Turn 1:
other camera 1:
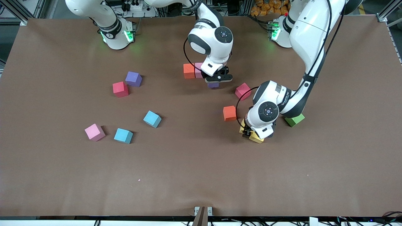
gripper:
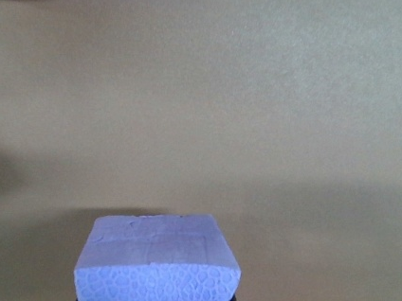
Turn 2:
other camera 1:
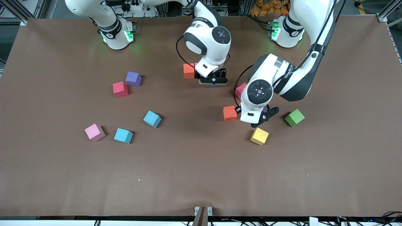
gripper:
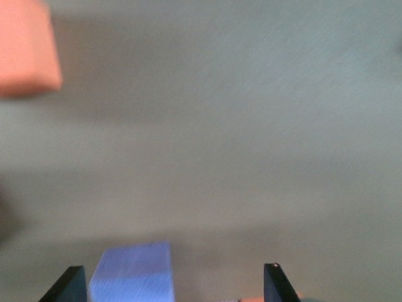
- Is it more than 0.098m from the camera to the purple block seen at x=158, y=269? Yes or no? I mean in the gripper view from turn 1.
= yes
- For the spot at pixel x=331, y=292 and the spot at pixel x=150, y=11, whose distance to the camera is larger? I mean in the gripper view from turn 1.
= spot at pixel x=331, y=292
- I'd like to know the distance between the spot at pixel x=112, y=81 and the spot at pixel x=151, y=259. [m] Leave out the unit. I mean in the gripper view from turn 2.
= 0.15
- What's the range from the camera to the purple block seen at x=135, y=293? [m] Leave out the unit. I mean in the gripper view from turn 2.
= 0.22
